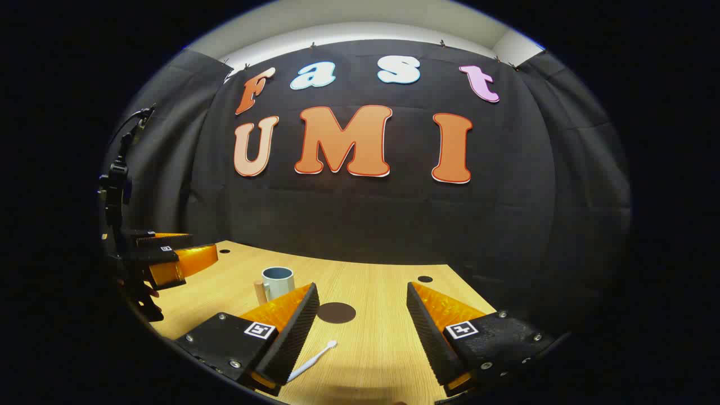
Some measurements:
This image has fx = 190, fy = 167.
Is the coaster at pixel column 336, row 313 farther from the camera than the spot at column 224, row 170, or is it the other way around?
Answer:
the spot at column 224, row 170
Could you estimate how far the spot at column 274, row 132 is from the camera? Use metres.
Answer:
0.665 m
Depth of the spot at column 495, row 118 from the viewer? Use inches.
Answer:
19.3 in
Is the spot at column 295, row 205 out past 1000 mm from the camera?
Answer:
no
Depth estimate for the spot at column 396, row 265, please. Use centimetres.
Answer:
64.2 cm
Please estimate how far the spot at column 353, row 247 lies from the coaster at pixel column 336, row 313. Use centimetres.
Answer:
34.5 cm
